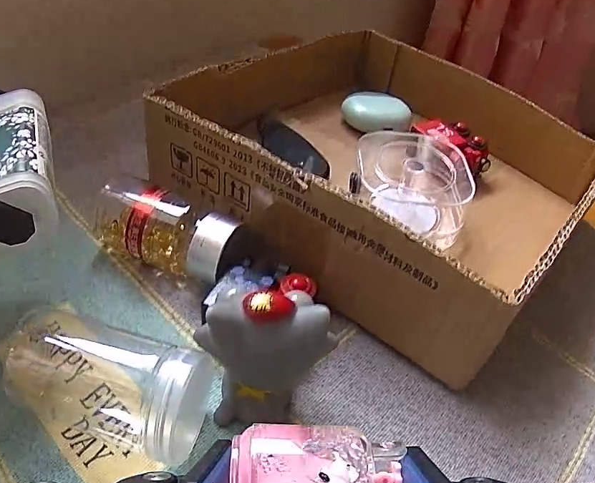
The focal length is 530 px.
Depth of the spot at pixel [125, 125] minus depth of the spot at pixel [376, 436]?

The gap is 18.3 centimetres.

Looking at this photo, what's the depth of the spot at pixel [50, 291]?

About 29.7 centimetres.

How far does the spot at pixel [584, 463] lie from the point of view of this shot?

The camera is 24.5 centimetres from the spot at pixel [584, 463].

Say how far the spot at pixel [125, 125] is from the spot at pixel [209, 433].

My estimate is 29.1 centimetres.

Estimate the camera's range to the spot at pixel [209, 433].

24.1 centimetres or so.

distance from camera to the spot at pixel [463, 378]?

Close to 26.0 centimetres.

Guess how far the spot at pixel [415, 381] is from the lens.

27.7 centimetres, roughly.

